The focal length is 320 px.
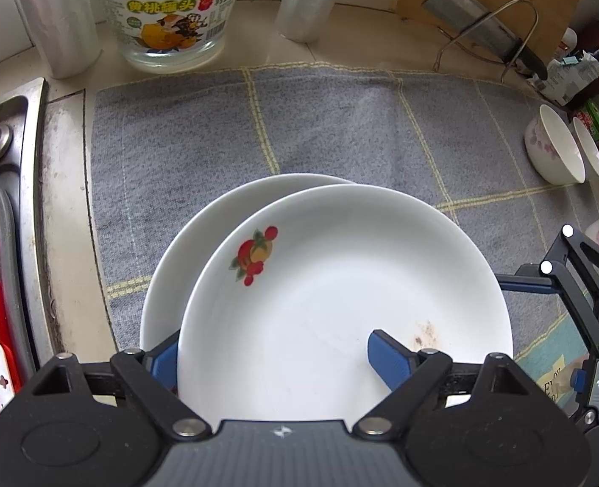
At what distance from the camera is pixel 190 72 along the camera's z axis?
8.57 inches

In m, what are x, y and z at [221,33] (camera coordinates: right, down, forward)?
(-0.061, -0.176, 0.215)

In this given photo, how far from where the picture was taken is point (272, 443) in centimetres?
5.3

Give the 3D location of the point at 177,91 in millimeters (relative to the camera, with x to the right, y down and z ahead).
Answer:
(-92, -119, 212)

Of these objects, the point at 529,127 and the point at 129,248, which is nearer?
the point at 129,248

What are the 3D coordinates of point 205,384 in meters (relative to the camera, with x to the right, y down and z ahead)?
(-0.039, 0.059, 0.119)

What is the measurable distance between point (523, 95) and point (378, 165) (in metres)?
0.40

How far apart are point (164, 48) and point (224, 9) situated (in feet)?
0.18

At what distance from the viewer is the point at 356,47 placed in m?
0.28

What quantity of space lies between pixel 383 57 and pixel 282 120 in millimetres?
163

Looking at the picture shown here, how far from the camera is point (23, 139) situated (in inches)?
6.38

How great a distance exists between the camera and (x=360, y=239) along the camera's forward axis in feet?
0.53

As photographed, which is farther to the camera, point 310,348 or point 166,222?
point 166,222

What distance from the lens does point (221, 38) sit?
0.22 metres

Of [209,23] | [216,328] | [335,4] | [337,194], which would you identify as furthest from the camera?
[335,4]

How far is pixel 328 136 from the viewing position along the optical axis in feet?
0.77

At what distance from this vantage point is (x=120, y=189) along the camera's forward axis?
181mm

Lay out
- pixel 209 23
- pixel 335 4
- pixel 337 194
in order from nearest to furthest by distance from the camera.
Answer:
pixel 337 194 → pixel 209 23 → pixel 335 4

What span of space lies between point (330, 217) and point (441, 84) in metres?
0.27

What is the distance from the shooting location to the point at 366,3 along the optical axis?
0.31 meters

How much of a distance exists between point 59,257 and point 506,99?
0.54 metres

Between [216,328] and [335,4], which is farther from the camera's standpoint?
[335,4]

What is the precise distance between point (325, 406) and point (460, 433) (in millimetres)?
101
